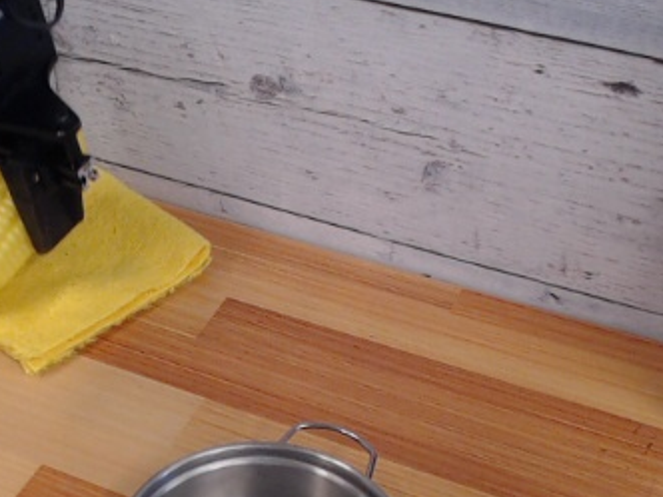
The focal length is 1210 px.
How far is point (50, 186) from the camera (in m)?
0.474
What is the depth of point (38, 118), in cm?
45.4
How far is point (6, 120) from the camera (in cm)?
45.7
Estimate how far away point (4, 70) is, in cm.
46.0
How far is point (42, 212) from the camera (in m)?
0.479
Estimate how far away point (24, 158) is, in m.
0.464
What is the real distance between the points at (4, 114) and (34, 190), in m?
0.030
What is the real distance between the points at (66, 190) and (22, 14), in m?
0.072
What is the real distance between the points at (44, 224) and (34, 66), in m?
0.061
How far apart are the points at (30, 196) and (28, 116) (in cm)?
3.2
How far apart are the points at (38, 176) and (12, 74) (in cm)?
4.0
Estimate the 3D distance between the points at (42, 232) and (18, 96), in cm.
5.5
